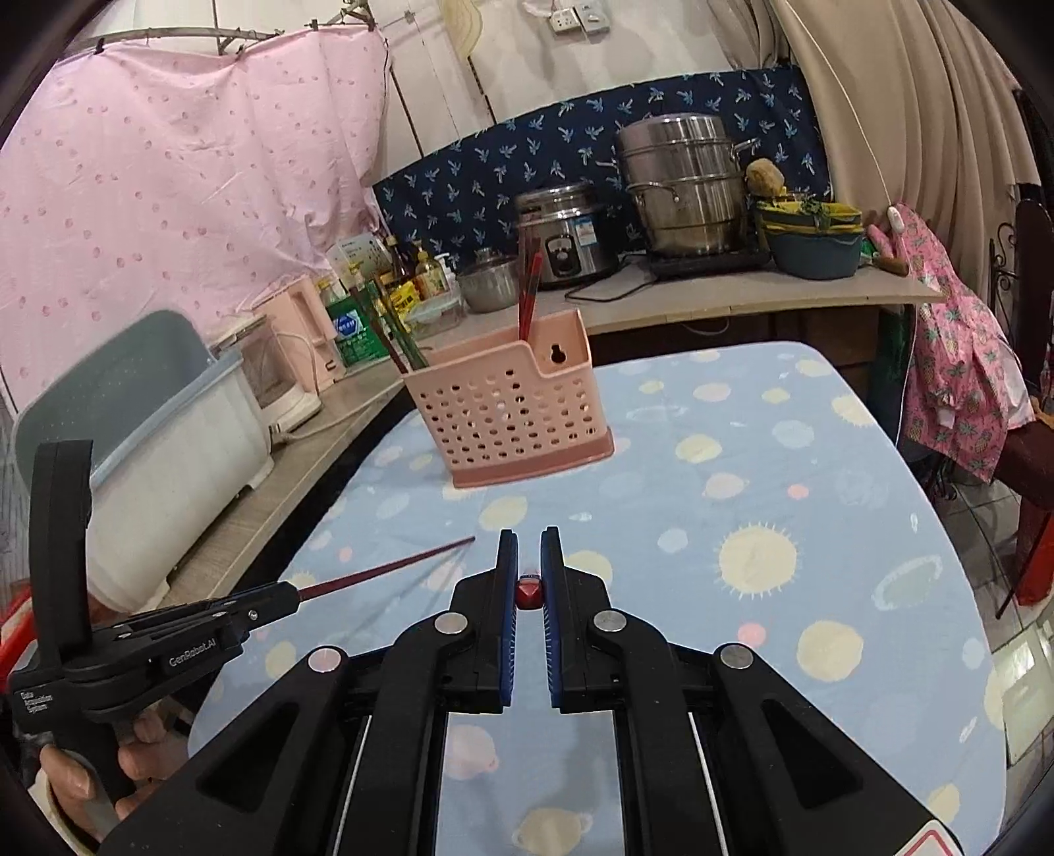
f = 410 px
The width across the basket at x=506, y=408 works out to 0.179 m.
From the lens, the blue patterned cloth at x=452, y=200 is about 1.145 m away.
